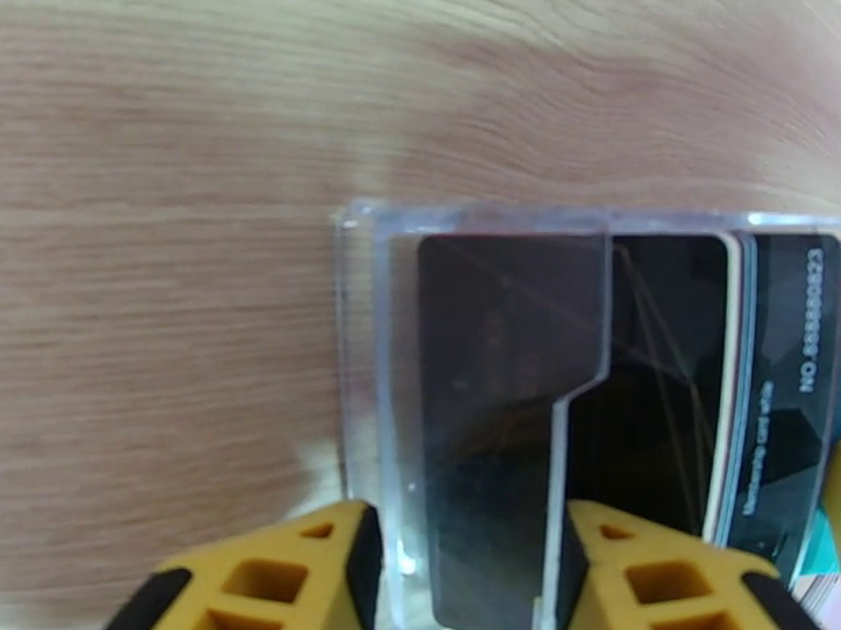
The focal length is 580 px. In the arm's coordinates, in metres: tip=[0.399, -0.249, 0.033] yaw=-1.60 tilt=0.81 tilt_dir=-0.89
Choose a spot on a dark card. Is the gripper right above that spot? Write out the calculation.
Dark card: at (493, 390)
Where the gripper would land: (470, 524)
Error right in the picture ≈ -0.001 m
Error up in the picture ≈ 0.026 m
Picture right, in the arm's axes = (cos(yaw), sin(yaw)) = (cos(-1.60), sin(-1.60)) = (-0.029, -1.000)
Picture up, in the arm's axes = (-sin(yaw), cos(yaw)) = (1.000, -0.029)
Move = error right × picture right + error up × picture up = -0.001 × (-0.029, -1.000) + 0.026 × (1.000, -0.029) = (0.026, 0.000) m
Target = tip + move = (0.399, -0.249) + (0.026, 0.000) = (0.425, -0.249) m
Distance to move = √(0.026² + 0.000²) = 0.026 m
Lined up (within 0.02 m)? 0.026 ≥ 0.02, so no
